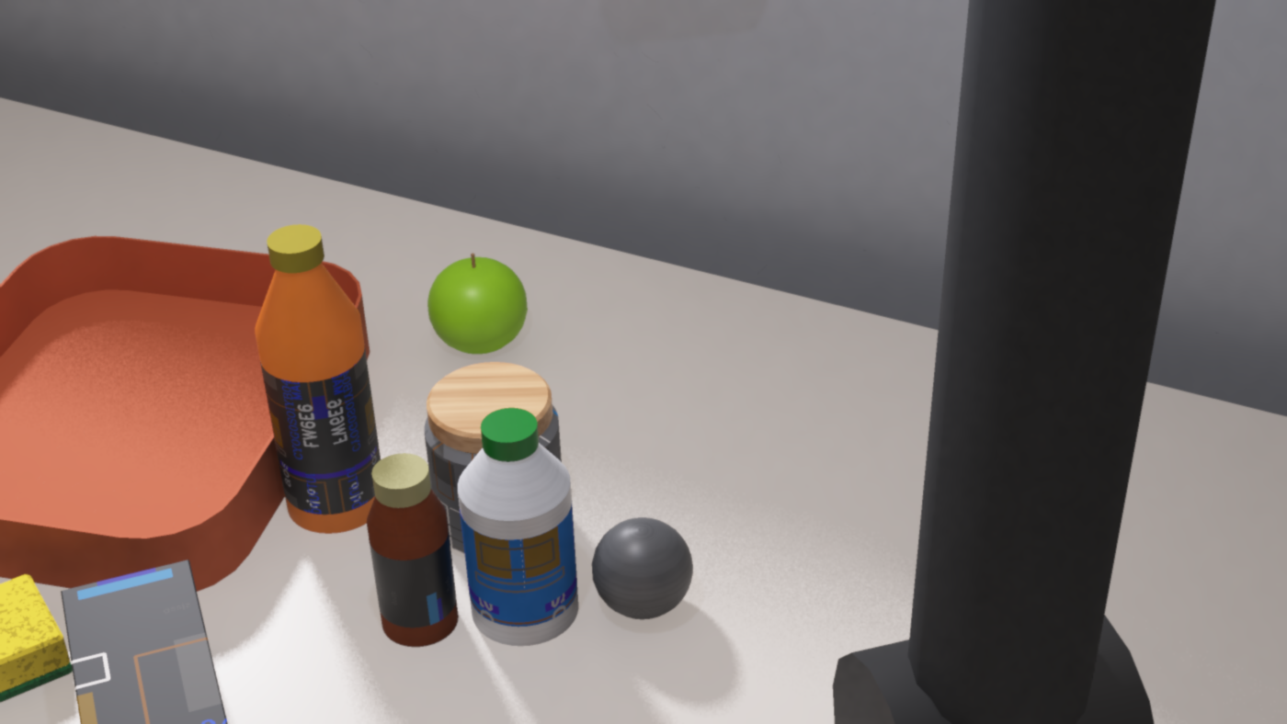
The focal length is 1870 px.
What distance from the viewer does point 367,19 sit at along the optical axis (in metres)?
1.44

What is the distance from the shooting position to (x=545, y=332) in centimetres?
128.4

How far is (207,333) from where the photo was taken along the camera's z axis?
4.226 ft

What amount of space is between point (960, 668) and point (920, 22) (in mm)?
577

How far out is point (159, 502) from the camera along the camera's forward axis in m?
1.14

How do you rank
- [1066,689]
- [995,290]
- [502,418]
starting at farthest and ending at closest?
[502,418] > [1066,689] > [995,290]

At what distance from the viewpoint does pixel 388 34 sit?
144.1 centimetres

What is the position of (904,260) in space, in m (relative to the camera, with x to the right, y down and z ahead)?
(0.186, -0.073, 1.337)

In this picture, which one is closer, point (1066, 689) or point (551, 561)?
point (1066, 689)

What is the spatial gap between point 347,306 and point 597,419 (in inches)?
8.37

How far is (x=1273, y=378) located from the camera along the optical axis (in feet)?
4.11

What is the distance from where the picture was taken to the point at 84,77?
1.62 m

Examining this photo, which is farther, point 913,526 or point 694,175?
point 694,175

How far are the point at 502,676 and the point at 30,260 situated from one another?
50.1cm

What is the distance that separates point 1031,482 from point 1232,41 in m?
0.54

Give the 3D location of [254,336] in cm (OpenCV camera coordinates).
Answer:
(-26.7, -1.7, 128.4)

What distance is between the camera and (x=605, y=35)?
134.8 centimetres
